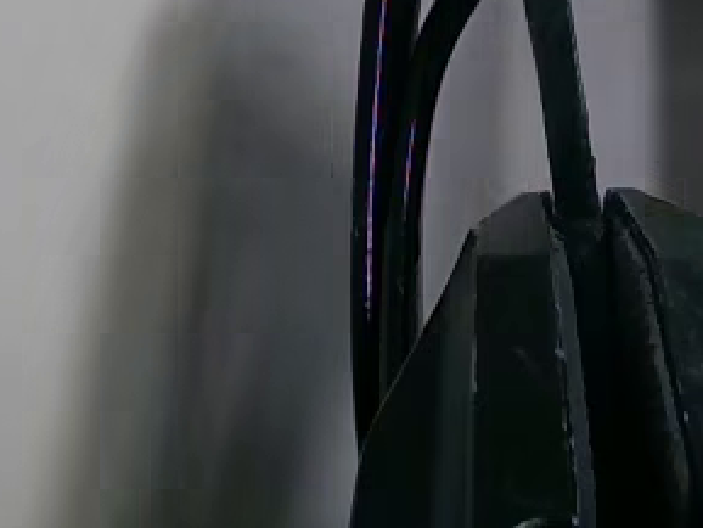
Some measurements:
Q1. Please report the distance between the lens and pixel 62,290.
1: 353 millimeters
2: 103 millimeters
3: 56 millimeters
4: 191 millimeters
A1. 4: 191 millimeters

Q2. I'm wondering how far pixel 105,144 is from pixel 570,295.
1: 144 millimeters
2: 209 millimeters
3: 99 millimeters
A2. 1: 144 millimeters

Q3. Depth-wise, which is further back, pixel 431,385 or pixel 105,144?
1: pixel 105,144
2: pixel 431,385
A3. 1: pixel 105,144

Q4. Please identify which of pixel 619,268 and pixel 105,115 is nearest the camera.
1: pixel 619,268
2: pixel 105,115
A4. 1: pixel 619,268

